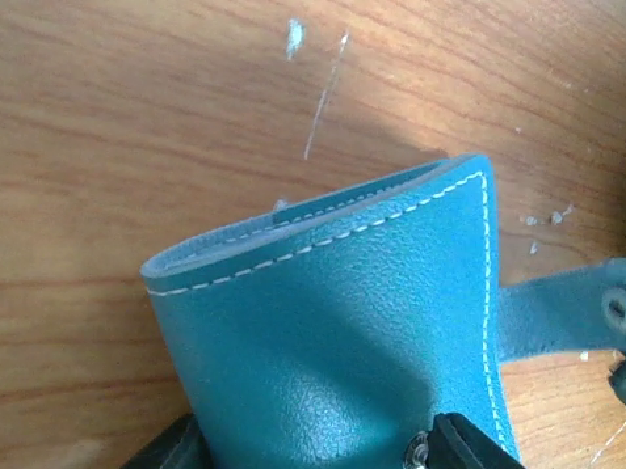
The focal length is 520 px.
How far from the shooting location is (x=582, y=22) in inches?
6.97

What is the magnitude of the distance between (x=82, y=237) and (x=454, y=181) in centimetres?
6.0

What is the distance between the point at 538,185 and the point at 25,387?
15.2cm

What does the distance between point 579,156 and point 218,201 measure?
0.141 metres

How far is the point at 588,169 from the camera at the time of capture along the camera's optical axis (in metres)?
0.186

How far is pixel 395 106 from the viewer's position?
0.124 meters

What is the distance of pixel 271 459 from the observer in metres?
0.081

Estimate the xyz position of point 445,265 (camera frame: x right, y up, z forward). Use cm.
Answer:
(2.2, -0.5, 8.5)

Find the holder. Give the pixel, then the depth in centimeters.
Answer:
(328,322), 7.7 centimeters

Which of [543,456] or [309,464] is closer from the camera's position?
[309,464]

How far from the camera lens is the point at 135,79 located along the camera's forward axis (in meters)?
0.086

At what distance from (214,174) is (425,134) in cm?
6.0

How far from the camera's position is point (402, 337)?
83mm

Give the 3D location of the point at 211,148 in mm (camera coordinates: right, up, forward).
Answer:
(-19, 16, 95)

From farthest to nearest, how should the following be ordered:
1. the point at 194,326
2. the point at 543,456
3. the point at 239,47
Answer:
the point at 543,456 → the point at 239,47 → the point at 194,326

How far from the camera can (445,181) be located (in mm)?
82

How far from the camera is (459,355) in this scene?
92 mm
